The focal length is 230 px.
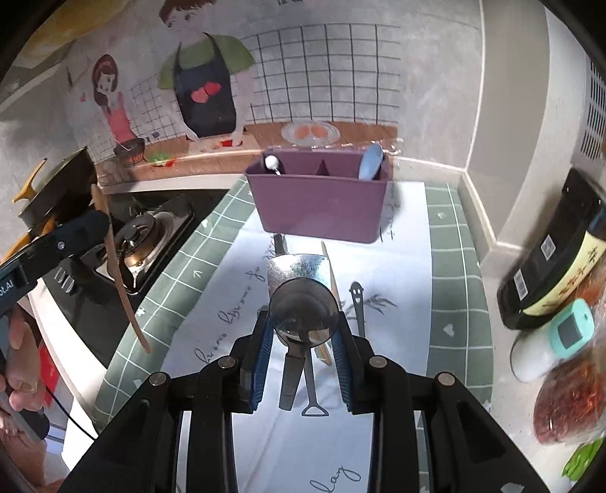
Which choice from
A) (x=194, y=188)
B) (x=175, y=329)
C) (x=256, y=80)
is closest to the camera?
(x=175, y=329)

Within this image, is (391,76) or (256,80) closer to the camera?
(391,76)

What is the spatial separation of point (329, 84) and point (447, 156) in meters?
0.25

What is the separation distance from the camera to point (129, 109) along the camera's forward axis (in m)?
0.43

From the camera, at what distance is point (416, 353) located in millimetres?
219

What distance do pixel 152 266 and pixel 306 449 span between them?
35.4cm

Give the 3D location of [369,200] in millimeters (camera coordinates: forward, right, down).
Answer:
(272, 83, -71)

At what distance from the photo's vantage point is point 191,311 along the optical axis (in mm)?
286

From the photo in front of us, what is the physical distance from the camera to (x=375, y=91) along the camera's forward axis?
1.014 ft

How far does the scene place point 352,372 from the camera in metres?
0.07

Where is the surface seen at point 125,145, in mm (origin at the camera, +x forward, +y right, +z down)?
(547, -596, -376)

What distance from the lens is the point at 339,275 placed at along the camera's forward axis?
0.984 feet

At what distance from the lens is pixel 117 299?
30.8cm

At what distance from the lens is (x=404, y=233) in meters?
0.33

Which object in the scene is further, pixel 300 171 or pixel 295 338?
pixel 300 171

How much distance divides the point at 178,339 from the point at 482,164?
0.52 meters

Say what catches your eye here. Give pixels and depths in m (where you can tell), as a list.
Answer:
- purple divided utensil holder (320, 205): 0.298 m
- black-handled utensil (358, 307): 0.267 m
- dark sauce bottle (557, 258)
- white-tipped utensil (272, 163): 0.331 m
- blue spoon (370, 162): 0.292 m
- flat metal spatula (295, 266): 0.116 m

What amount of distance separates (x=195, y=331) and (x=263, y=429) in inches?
5.79
